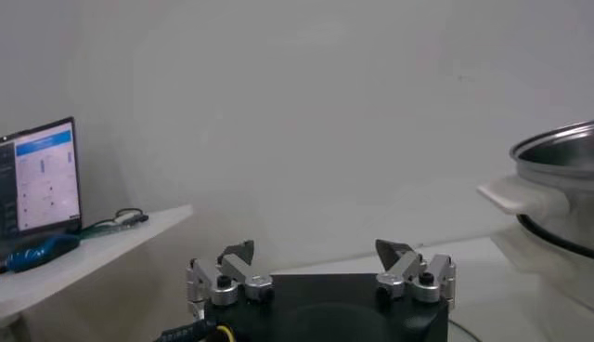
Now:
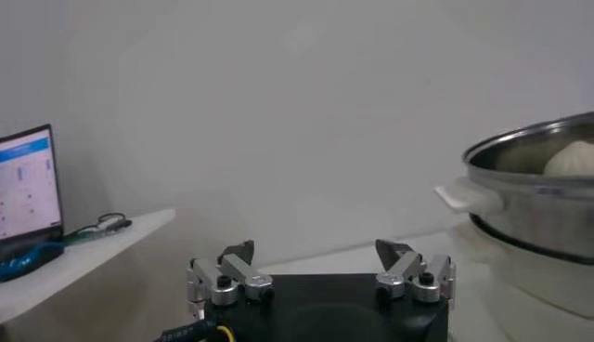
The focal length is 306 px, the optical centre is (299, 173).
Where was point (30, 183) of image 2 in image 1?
[51, 176]
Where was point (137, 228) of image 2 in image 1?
[153, 223]
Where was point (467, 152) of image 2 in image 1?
[516, 147]
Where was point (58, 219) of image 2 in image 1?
[76, 212]
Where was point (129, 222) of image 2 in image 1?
[146, 217]
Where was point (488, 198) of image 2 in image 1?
[549, 197]
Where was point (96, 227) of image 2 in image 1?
[113, 221]
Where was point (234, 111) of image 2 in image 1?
[255, 106]
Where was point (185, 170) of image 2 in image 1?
[203, 166]
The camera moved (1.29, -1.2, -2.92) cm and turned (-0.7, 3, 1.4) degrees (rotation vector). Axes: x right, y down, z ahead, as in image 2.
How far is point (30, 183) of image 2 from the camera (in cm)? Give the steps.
Match in image 1: (51, 176)
Lens distortion: small
With the camera's turn undone = (51, 176) rotated by (0.7, -3, -1.4) degrees = (23, 179)
Shift in x = 23 - 30 = -7 px, too small to triangulate
Depth by eye ≈ 69.0 cm
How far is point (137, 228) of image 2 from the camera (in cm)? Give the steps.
Match in image 1: (153, 223)
Lens distortion: small
With the camera's turn undone = (153, 223) rotated by (0.7, -3, -1.4) degrees = (134, 224)
Shift in y = 224 - 228 = -4 px, too small to triangulate
Depth by eye ≈ 56.2 cm
